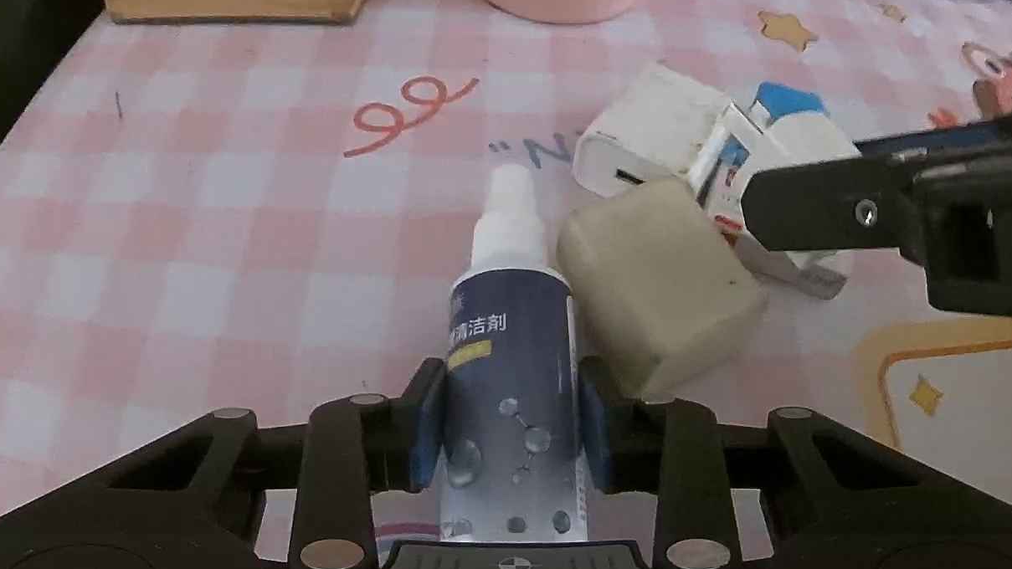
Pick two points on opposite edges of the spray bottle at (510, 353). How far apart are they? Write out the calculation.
Real span ≈ 2.8 cm
Endpoints: (449, 353), (574, 353)
Apparent span = 574 - 449 = 125 px
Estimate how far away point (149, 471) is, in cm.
7.3
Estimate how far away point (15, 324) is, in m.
0.166
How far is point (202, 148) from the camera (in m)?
0.221
